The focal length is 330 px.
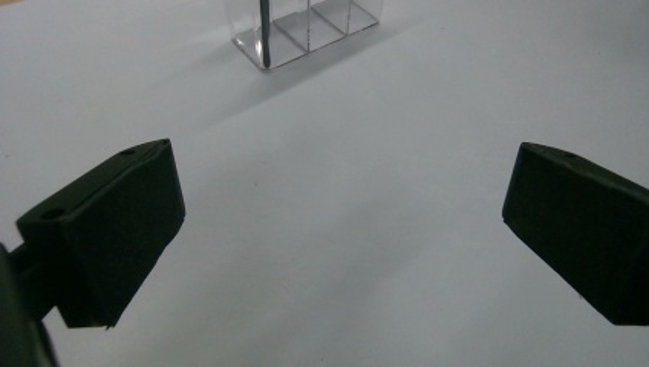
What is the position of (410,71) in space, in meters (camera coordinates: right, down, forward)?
(0.071, -0.093, 0.273)

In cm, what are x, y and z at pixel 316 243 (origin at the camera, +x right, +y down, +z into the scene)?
(-0.5, 3.4, 18.8)

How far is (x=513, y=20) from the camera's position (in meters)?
0.318

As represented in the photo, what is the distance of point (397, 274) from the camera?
180mm

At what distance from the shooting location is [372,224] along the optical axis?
0.196m

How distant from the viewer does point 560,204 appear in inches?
2.92

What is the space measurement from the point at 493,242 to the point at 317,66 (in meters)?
0.184

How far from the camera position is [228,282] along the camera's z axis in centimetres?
17.5

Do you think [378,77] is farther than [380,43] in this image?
No

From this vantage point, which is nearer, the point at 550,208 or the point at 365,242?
the point at 550,208

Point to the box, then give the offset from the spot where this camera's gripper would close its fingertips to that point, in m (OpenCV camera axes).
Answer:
[306, 29], offset (-0.018, -0.115, 0.149)

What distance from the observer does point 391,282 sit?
0.584 feet

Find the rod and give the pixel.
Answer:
(264,29)

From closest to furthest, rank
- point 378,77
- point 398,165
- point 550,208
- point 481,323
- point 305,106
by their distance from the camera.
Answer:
1. point 550,208
2. point 481,323
3. point 398,165
4. point 305,106
5. point 378,77

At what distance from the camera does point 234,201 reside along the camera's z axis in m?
0.202

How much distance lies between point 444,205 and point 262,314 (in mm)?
123

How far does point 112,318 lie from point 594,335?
21.2 centimetres

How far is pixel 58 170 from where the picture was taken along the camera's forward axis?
209 millimetres

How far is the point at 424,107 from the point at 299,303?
0.168 m
